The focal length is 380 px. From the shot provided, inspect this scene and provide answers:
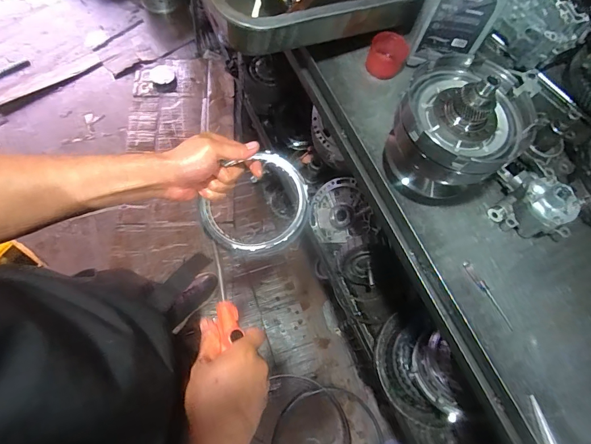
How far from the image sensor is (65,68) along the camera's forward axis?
5.785 ft

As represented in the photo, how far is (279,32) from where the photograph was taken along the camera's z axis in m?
0.586

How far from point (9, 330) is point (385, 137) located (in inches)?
23.13

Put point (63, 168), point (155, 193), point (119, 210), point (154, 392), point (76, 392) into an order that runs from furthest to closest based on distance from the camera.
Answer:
1. point (119, 210)
2. point (155, 193)
3. point (63, 168)
4. point (154, 392)
5. point (76, 392)

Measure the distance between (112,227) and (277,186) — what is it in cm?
66.9

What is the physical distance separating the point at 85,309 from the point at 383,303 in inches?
28.61

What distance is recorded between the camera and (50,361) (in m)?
0.249

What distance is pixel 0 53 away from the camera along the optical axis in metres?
1.820

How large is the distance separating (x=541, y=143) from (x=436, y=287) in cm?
30.0

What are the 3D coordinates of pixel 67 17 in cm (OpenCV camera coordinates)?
(-115.5, -103.7, 191.9)

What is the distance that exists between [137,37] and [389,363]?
186.5 cm

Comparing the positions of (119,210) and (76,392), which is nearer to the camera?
(76,392)

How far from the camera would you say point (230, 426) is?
13.41 inches

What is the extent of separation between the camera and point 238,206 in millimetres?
1523

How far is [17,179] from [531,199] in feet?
2.202

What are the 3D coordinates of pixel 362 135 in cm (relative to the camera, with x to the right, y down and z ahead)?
(11.7, -15.0, 66.0)

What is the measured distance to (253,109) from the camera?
1175 mm

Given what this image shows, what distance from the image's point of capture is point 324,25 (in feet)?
2.031

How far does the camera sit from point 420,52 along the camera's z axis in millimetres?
697

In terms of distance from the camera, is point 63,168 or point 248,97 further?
point 248,97

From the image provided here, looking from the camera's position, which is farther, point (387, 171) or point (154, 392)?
point (387, 171)

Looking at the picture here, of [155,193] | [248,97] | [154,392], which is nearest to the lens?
[154,392]

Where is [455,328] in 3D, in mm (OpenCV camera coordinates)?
(240, 160, 568)
